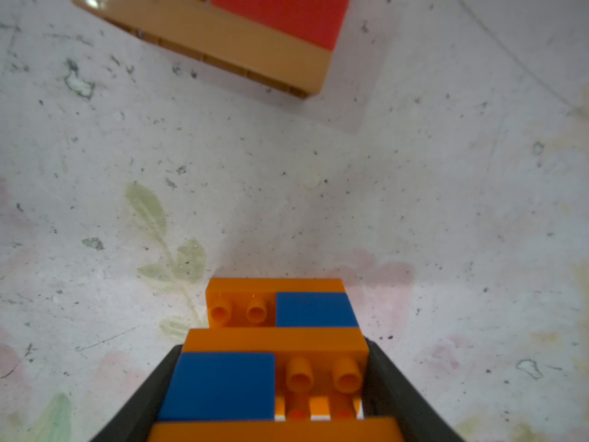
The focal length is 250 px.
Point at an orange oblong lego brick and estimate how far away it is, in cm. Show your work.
Location: (376, 428)
Edges: (152, 429), (399, 429)
Size in the image = 399 - 152 = 247 px
Physical size ≈ 6.0 cm
Distance from the camera = focal length * physical size / size in the image = 250 * 6.0 / 247 = 6.1 cm
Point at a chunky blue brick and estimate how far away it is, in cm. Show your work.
Location: (221, 387)
Edges: (169, 387), (274, 386)
Size in the image = sqrt((274 - 169)^2 + (387 - 386)^2) = 105 px
Physical size ≈ 3.1 cm
Distance from the camera = focal length * physical size / size in the image = 250 * 3.1 / 105 = 7.4 cm
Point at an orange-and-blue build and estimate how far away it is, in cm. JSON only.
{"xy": [268, 379], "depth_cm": 7.4}
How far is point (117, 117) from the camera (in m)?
0.097
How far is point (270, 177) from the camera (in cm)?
10.4
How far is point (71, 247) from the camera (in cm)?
11.7
